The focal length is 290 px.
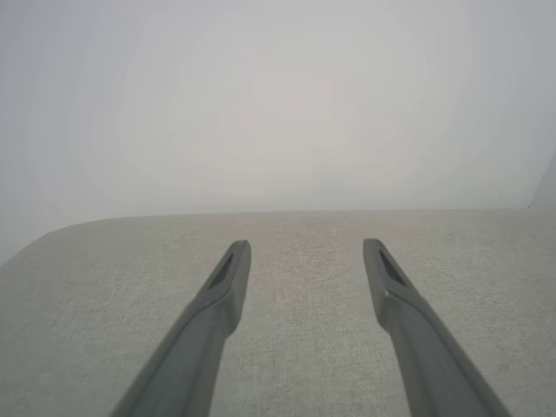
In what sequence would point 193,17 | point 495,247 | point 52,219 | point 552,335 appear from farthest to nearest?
point 52,219, point 193,17, point 495,247, point 552,335

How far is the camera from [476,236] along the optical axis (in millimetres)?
357

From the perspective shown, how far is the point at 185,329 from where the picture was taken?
74 millimetres

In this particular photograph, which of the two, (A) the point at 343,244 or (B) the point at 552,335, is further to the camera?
(A) the point at 343,244

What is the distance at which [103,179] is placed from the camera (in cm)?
60.7

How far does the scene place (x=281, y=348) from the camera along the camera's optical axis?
0.231 m

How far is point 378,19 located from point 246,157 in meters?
0.351

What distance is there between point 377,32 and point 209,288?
55.1cm

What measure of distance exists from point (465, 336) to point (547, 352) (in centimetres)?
6.7

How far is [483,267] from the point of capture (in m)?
0.297

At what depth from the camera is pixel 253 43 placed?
0.484 meters

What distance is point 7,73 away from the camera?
1.653 ft

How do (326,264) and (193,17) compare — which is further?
(193,17)

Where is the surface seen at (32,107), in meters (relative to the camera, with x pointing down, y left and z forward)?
(-0.182, 0.440, 0.535)

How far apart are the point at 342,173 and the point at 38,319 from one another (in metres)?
0.520

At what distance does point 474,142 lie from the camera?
57.9 cm

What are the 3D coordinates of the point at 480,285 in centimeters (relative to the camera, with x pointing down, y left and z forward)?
(8.1, -21.1, 27.4)

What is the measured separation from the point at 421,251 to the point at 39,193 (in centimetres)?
72.7

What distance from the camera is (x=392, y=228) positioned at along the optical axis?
0.383m

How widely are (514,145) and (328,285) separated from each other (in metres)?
0.619

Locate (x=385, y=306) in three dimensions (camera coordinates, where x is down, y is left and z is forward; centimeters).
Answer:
(2.7, -3.0, 7.7)

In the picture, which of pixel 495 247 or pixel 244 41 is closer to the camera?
pixel 495 247

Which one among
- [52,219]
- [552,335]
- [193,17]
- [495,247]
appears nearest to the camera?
[552,335]
